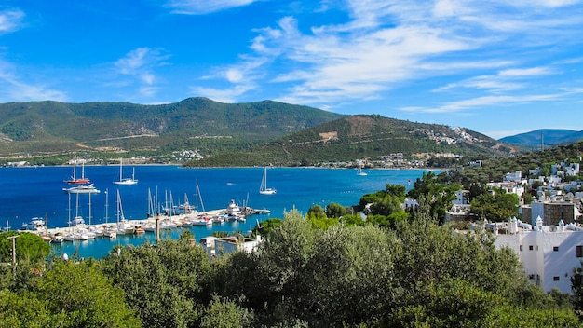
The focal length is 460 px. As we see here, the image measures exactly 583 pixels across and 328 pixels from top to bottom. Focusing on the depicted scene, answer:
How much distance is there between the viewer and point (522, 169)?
57719 millimetres

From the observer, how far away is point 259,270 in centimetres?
1147

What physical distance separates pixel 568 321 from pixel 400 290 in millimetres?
2850

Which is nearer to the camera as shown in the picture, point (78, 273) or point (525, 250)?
point (78, 273)

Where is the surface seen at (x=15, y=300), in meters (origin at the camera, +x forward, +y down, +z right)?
(8.83, 2.60, -5.26)

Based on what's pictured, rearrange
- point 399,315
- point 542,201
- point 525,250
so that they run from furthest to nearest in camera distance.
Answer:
point 542,201
point 525,250
point 399,315

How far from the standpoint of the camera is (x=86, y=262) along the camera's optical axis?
519 inches

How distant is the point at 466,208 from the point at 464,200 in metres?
9.57

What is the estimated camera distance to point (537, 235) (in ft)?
54.3

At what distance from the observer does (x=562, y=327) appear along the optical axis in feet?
24.9

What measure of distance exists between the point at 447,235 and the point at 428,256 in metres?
0.99

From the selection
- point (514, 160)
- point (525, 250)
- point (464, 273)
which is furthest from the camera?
point (514, 160)

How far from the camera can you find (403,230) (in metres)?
11.5

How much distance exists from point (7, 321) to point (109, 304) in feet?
5.51

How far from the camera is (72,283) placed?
9219 mm

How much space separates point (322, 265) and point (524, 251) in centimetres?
953

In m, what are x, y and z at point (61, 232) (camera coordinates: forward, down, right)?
(45.22, 6.67, -22.38)

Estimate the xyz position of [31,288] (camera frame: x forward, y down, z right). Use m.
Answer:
(12.75, 3.42, -7.16)

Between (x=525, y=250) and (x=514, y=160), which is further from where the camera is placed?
(x=514, y=160)

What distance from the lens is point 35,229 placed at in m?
46.6

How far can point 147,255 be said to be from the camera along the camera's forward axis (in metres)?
11.5

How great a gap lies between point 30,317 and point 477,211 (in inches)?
831

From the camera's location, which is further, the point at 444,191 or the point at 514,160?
the point at 514,160
